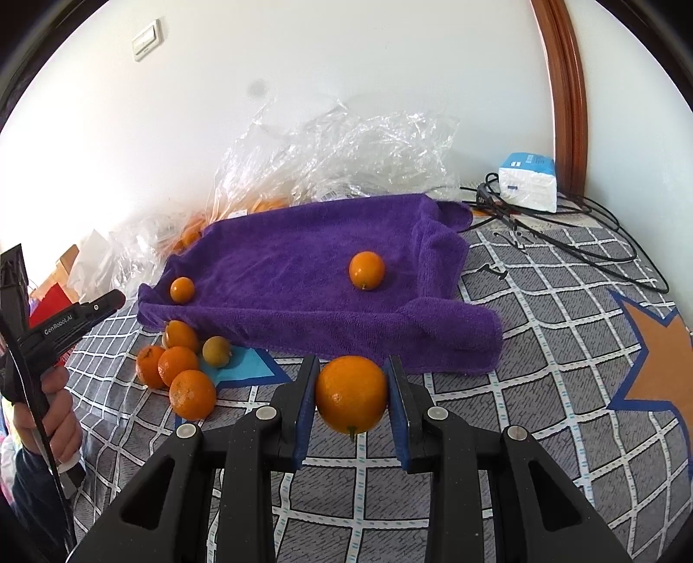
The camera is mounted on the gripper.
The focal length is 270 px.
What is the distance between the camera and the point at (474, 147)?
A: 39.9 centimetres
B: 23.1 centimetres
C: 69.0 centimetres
A
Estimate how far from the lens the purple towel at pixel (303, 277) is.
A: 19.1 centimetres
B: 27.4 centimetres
B
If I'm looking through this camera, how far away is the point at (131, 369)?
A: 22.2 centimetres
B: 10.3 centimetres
A
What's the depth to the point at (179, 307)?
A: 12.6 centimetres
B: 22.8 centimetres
B
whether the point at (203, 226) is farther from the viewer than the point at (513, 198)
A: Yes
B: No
A
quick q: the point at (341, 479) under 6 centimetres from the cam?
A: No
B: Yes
A
